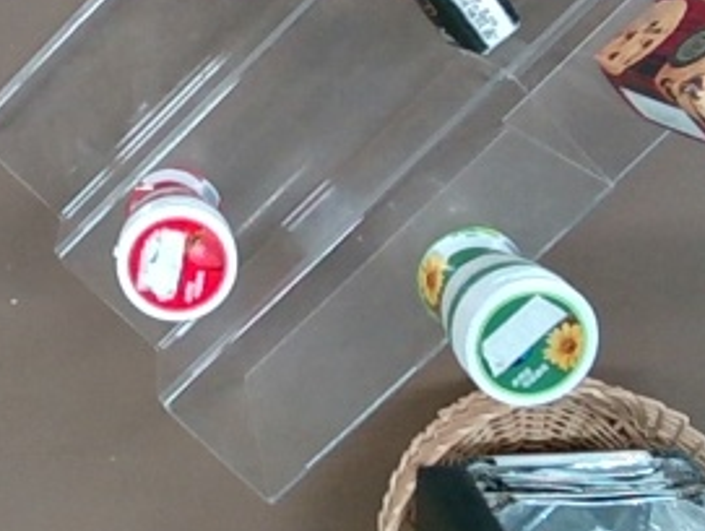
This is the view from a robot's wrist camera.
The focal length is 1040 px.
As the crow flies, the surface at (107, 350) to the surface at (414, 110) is 24 centimetres.
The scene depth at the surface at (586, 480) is 63 centimetres.
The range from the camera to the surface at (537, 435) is 67 centimetres.
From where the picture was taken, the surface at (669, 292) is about 68 centimetres away.
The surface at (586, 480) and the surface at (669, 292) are 13 centimetres apart.
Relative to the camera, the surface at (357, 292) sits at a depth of 58 centimetres.
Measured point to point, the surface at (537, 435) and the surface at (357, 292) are 16 centimetres apart.
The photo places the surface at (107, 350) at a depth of 63 centimetres.
